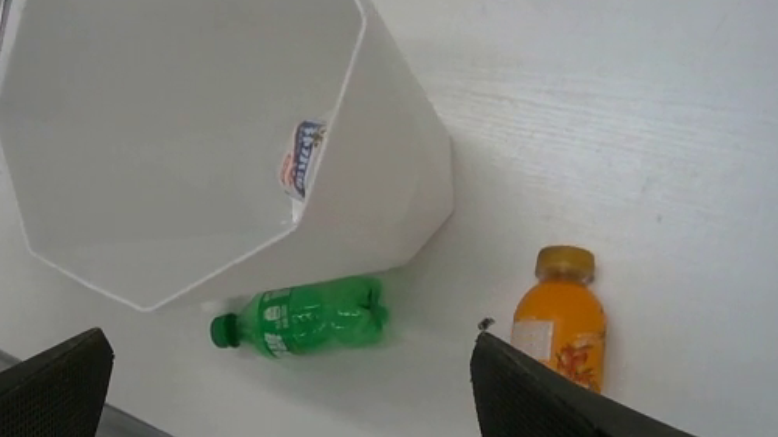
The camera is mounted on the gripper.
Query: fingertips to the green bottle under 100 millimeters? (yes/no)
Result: no
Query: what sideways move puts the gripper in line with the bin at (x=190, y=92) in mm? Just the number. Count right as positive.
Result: -81
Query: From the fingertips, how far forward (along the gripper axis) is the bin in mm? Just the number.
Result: 277
